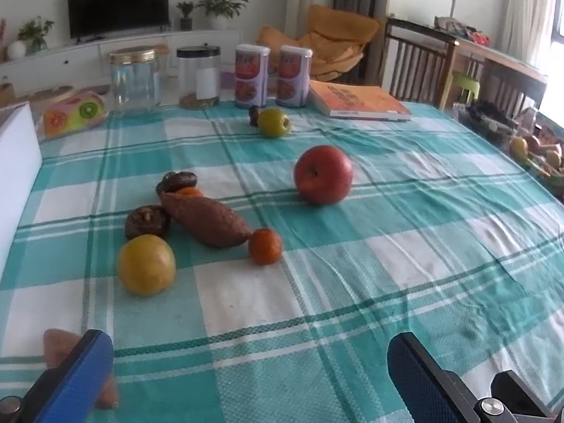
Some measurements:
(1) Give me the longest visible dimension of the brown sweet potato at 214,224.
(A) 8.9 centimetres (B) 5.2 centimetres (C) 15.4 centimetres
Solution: A
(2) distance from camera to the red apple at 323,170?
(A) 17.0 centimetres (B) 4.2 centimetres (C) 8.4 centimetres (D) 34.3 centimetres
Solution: D
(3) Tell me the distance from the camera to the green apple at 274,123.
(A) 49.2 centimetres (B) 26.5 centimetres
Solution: A
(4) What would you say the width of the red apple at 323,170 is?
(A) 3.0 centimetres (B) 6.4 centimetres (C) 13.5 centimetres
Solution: B
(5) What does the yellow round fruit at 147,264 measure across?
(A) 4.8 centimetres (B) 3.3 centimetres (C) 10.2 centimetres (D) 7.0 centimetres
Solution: A
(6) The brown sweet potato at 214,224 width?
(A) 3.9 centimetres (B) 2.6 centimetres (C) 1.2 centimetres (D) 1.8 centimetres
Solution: A
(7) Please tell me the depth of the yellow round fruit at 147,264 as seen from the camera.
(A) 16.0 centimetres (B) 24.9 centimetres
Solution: B
